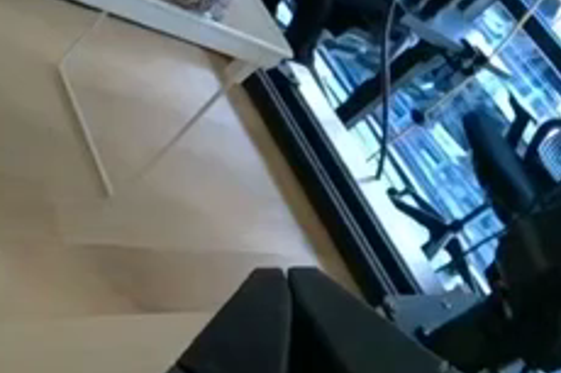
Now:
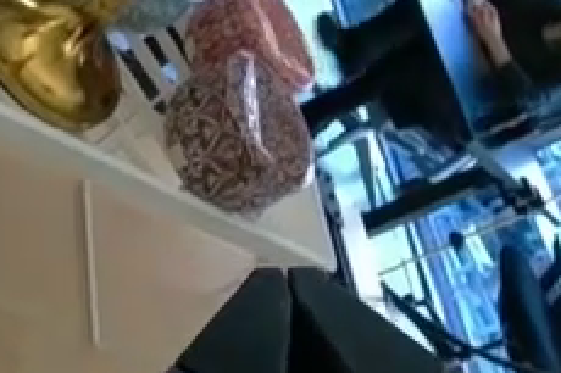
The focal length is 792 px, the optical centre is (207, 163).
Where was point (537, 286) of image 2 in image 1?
[505, 143]
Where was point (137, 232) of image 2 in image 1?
[121, 110]
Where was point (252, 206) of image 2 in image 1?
out of view
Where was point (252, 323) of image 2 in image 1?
on the gripper
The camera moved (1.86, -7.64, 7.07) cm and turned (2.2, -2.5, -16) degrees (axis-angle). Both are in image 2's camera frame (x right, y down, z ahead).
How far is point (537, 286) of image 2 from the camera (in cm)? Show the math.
In image 1: (505, 143)
Lens distortion: small
With the camera's turn undone = (505, 143) rotated by (-2.2, 2.5, 16) degrees = (535, 262)
Disparity in y = 262 - 286 = -24 px
Pixels from centre = 262 - 163 = 99 px
Depth = (focal length × move down - pixels from centre × move ahead) / disparity = (792 × (-7.64) - 99 × 7.07) / (-24) = (-6050.88 - 699.93) / (-24) = -6750.81 / (-24) = 281.3 cm
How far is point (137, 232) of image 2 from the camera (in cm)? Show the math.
In image 1: (121, 110)
Lens distortion: small
With the camera's turn undone = (121, 110) rotated by (-2.2, 2.5, 16) degrees = (169, 123)
Disparity in y = 123 - 232 = -109 px
Pixels from centre = 123 - 163 = -40 px
Depth = (focal length × move down - pixels from centre × move ahead) / disparity = (792 × (-7.64) - (-40) × 7.07) / (-109) = (-6050.88 - (-282.8)) / (-109) = -5768.08 / (-109) = 52.9 cm
